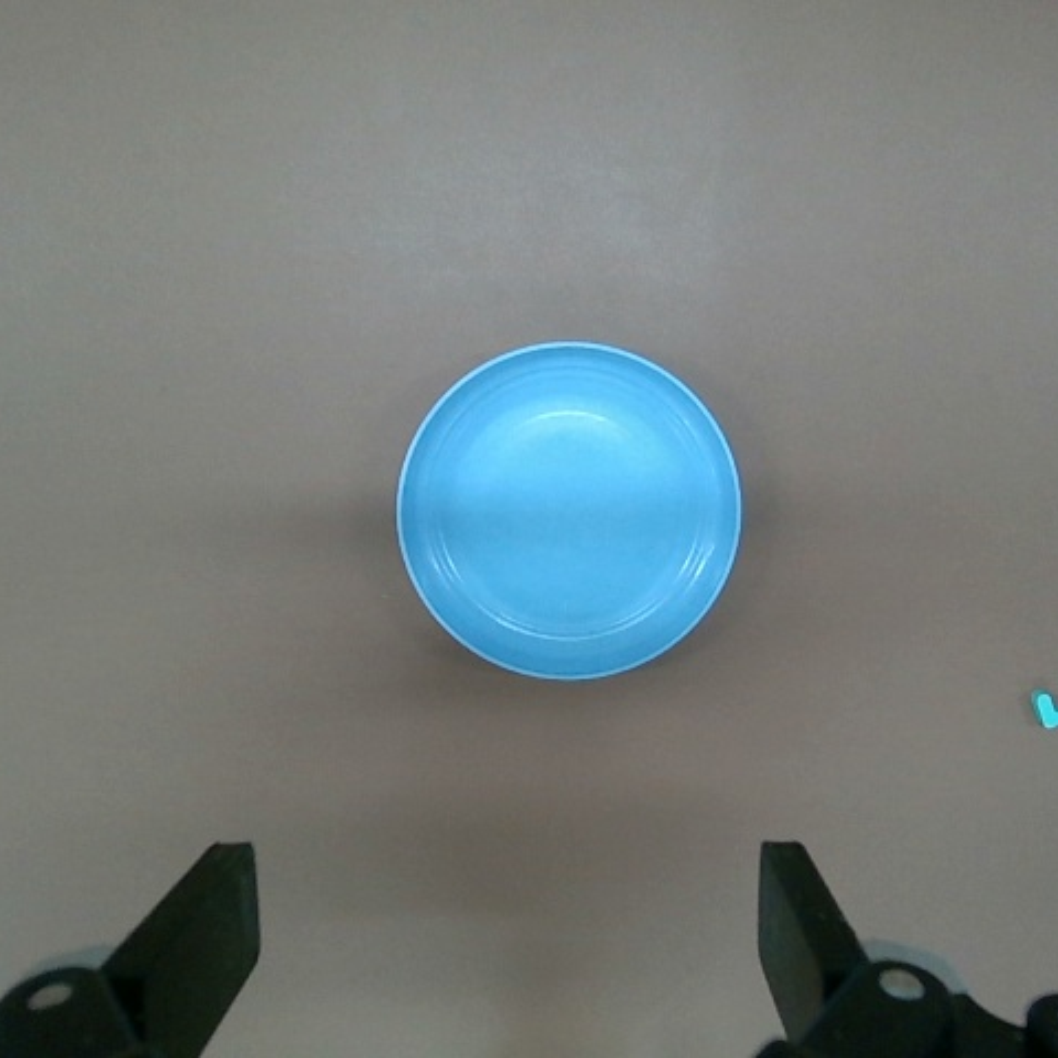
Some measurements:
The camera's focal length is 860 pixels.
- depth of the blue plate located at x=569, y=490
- 20.0 inches.
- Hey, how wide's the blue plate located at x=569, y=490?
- 7.7 inches.
